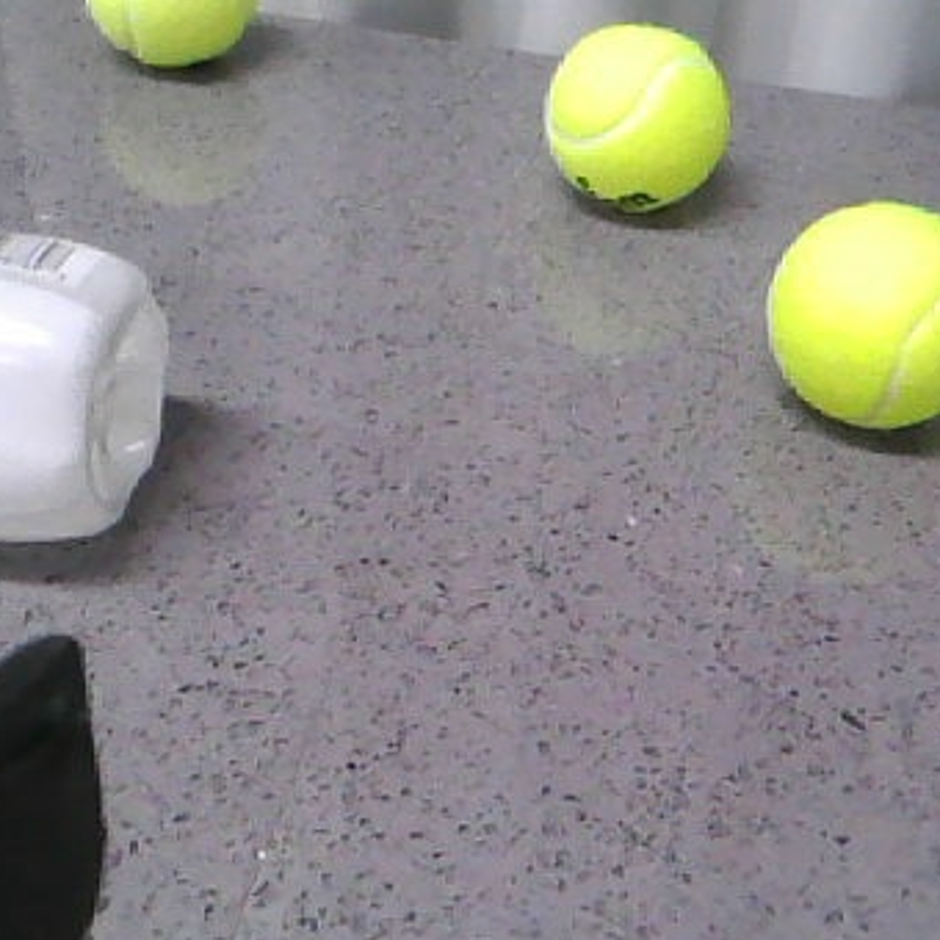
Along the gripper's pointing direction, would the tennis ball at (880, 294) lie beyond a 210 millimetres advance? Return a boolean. True
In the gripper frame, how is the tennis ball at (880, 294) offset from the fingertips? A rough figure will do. Right 88 millimetres / down 50 millimetres / forward 265 millimetres.
